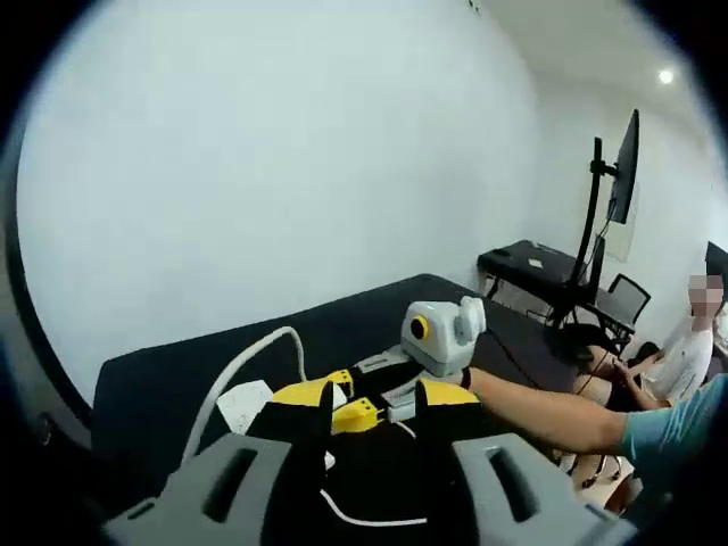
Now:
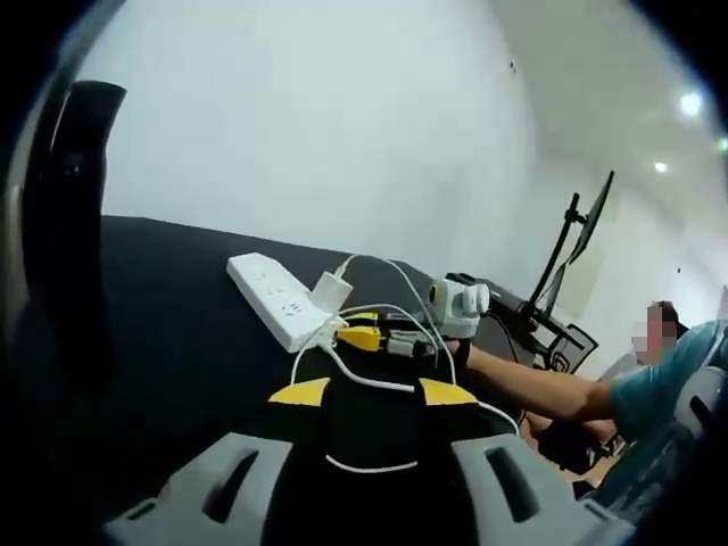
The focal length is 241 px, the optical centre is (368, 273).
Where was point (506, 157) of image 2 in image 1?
[506, 108]
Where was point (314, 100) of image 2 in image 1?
[239, 162]
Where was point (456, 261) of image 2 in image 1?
[481, 238]
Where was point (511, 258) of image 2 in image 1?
[543, 210]
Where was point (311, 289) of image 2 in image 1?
hidden
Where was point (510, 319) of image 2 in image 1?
[554, 294]
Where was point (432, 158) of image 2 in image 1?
[419, 149]
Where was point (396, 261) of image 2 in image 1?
[413, 277]
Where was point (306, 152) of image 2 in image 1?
[259, 223]
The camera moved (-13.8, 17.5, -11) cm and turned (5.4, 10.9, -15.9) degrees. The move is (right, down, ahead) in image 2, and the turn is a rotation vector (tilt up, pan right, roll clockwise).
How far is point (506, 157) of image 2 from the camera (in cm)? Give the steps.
In image 1: (506, 108)
Lens distortion: too large to triangulate
Depth by eye ≈ 134.7 cm
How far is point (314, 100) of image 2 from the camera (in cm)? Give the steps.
In image 1: (239, 162)
Lens distortion: too large to triangulate
Depth by eye ≈ 49.8 cm
